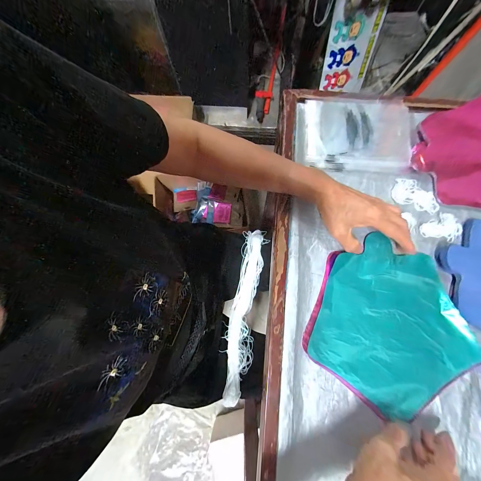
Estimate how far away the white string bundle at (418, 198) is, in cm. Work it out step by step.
Endpoints: (391, 190), (440, 207)
Real size ≈ 8.9 cm
Size in the image = sqrt((440 - 391)^2 + (207 - 190)^2) = 52 px
Focal length ≈ 210 px
Depth = focal length * real size / size in the image = 210 * 8.9 / 52 = 35.9 cm
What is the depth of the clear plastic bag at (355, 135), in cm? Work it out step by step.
Endpoints: (294, 133), (413, 136)
Real size ≈ 22.4 cm
Size in the image = sqrt((413 - 294)^2 + (136 - 133)^2) = 119 px
Depth = focal length * real size / size in the image = 210 * 22.4 / 119 = 39.5 cm
